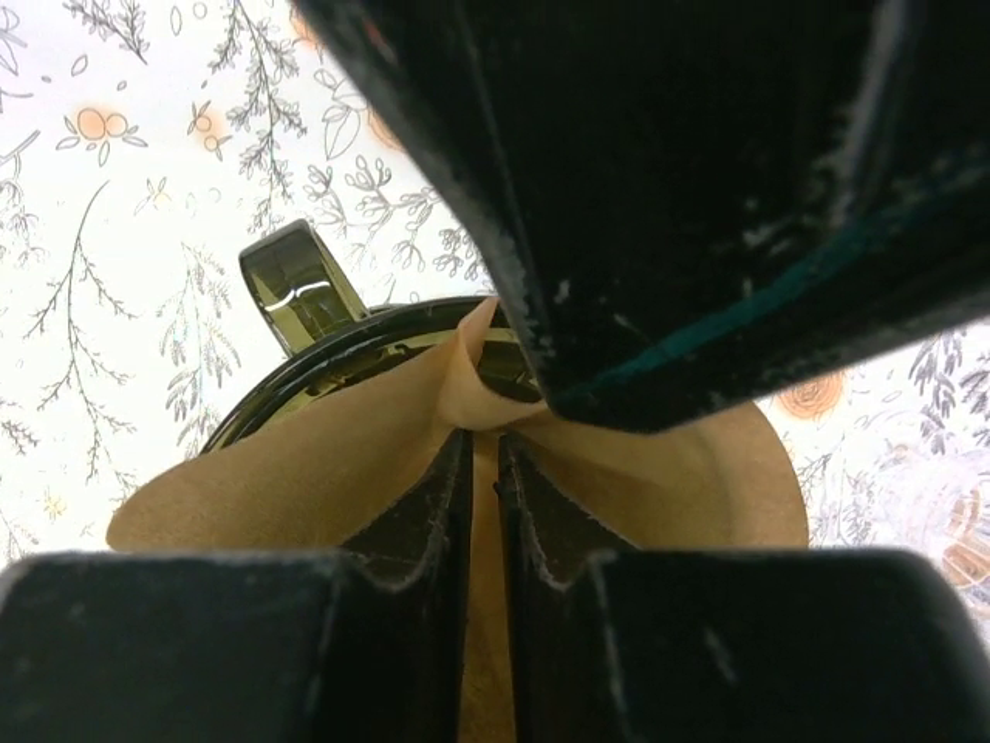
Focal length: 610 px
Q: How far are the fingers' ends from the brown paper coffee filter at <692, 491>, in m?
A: 0.053
